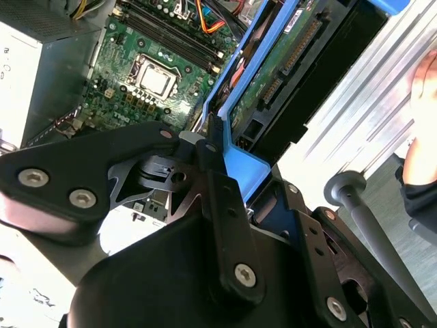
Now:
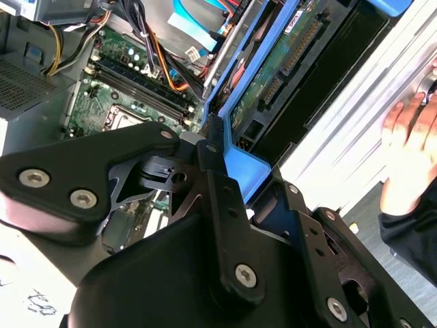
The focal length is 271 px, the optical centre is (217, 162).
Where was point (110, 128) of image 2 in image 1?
[136, 79]
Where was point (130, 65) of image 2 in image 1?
[159, 7]
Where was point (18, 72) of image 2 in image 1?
[45, 11]
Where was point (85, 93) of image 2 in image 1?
[111, 39]
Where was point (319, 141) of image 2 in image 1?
[348, 96]
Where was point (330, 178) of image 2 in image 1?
[357, 137]
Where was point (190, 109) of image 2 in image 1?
[219, 55]
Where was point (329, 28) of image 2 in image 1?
moved
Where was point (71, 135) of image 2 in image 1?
[95, 86]
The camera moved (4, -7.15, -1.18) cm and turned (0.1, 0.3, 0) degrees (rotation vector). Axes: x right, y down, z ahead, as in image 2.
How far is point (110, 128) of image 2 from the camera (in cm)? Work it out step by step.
In image 1: (136, 79)
Lens distortion: small
Corrected for the turn = (136, 79) rotated by (-0.1, -0.3, 0) degrees = (134, 79)
Parallax in y = 79 - 128 = -49 px
Pixels from centre = 79 - 162 = -83 px
Depth = (focal length * move down - pixels from centre * move ahead) / parallax = (271 * (-7.15) - (-83) * (-1.18)) / (-49) = (-1937.65 - 97.94) / (-49) = -2035.59 / (-49) = 41.5 cm
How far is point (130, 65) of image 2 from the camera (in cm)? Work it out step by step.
In image 1: (159, 7)
Lens distortion: small
Corrected for the turn = (159, 7) rotated by (-0.1, -0.3, 0) degrees = (158, 7)
Parallax in y = 7 - 65 = -58 px
Pixels from centre = 7 - 162 = -155 px
Depth = (focal length * move down - pixels from centre * move ahead) / parallax = (271 * (-7.15) - (-155) * (-1.18)) / (-58) = (-1937.65 - 182.9) / (-58) = -2120.55 / (-58) = 36.6 cm
